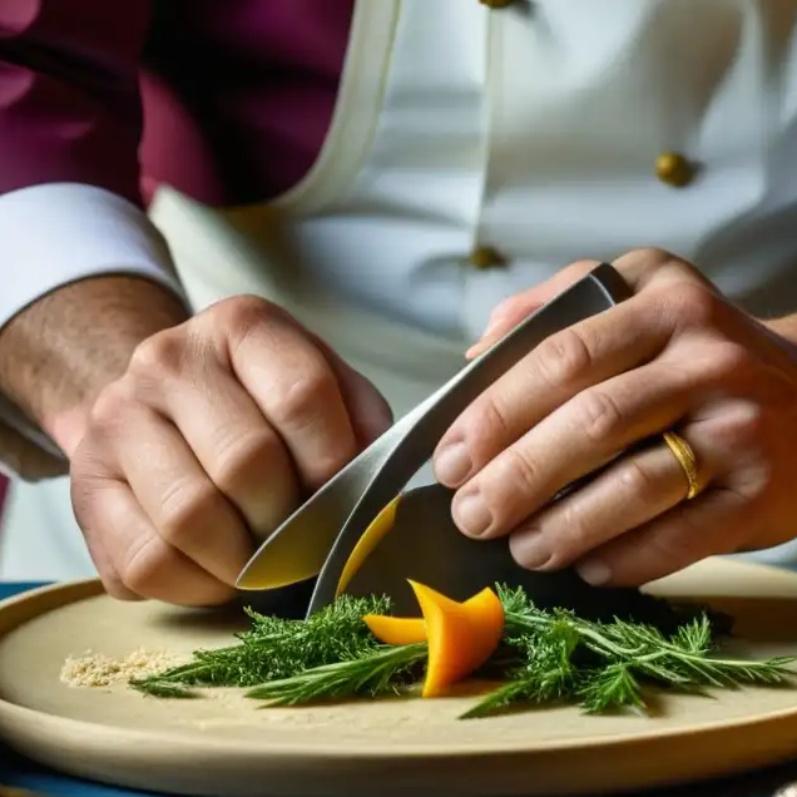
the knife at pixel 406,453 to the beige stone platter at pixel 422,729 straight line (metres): 0.145
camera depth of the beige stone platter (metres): 0.826
